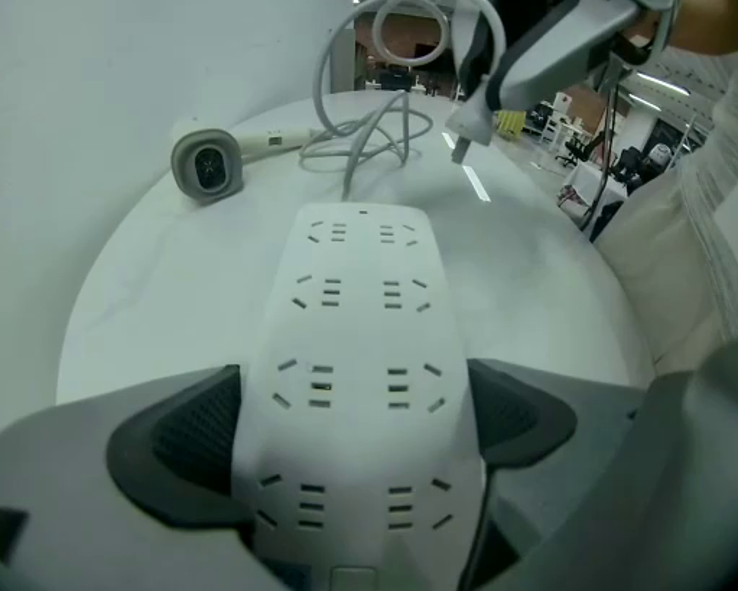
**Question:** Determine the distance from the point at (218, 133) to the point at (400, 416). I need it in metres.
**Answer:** 0.249

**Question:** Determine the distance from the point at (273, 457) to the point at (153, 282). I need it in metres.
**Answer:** 0.161

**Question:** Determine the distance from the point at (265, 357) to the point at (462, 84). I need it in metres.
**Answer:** 0.167

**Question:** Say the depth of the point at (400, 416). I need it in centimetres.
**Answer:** 8.2

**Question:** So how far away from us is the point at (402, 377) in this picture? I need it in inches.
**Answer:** 3.6

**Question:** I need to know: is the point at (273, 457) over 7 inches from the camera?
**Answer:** no

